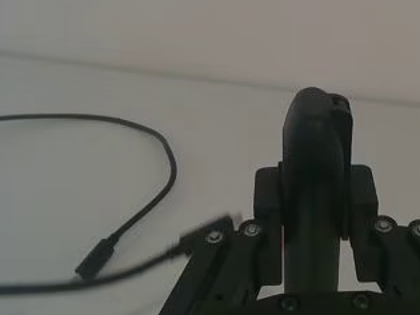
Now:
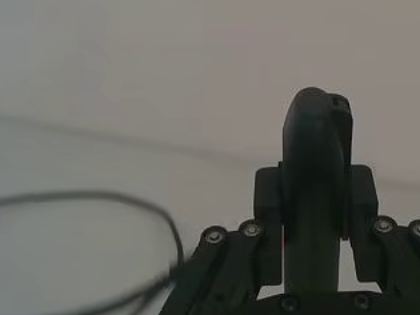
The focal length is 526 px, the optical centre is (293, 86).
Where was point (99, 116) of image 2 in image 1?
[94, 47]
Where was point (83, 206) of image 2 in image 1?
[79, 130]
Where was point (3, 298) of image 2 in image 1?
[1, 214]
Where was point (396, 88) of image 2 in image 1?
[395, 8]
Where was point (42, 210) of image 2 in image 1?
[38, 134]
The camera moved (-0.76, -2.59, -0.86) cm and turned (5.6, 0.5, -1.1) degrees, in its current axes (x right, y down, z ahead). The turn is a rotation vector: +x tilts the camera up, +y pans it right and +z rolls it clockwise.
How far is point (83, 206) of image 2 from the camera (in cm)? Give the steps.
In image 1: (79, 130)
Lens distortion: small
With the camera's turn undone = (79, 130) rotated by (-5.6, -0.5, 1.1) degrees = (70, 178)
Parallax in y = 178 - 206 = -28 px
Pixels from centre = 178 - 86 = 92 px
Depth = (focal length * move down - pixels from centre * move ahead) / parallax = (526 * (-2.59) - 92 * (-0.86)) / (-28) = (-1362.34 - (-79.12)) / (-28) = -1283.22 / (-28) = 45.8 cm
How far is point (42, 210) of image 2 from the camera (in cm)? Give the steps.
In image 1: (38, 134)
Lens distortion: small
With the camera's turn undone = (38, 134) rotated by (-5.6, -0.5, 1.1) degrees = (27, 182)
Parallax in y = 182 - 210 = -28 px
Pixels from centre = 182 - 86 = 96 px
Depth = (focal length * move down - pixels from centre * move ahead) / parallax = (526 * (-2.59) - 96 * (-0.86)) / (-28) = (-1362.34 - (-82.56)) / (-28) = -1279.78 / (-28) = 45.7 cm
